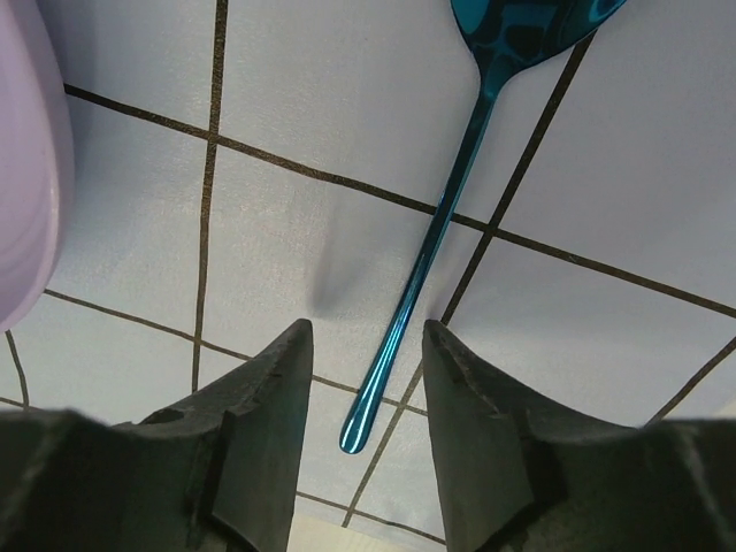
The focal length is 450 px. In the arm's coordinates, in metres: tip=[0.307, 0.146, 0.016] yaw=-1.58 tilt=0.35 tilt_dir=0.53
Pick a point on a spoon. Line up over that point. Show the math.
Spoon: at (510, 35)
Spot straight below the gripper: (368, 319)
Offset right in the picture ~ 0.032 m
Offset up in the picture ~ 0.087 m
Picture right, in the arm's axes = (cos(yaw), sin(yaw)) = (cos(-1.58), sin(-1.58)) = (-0.009, -1.000)
Picture up, in the arm's axes = (-sin(yaw), cos(yaw)) = (1.000, -0.009)
Move = offset right * picture right + offset up * picture up = 0.032 * (-0.009, -1.000) + 0.087 * (1.000, -0.009) = (0.087, -0.033) m
Target = tip + move = (0.307, 0.146) + (0.087, -0.033) = (0.394, 0.113) m
Distance to move = sqrt(0.087**2 + (-0.033)**2) = 0.093 m
Lined up already (within 0.02 m)? 0.093 >= 0.02, so no
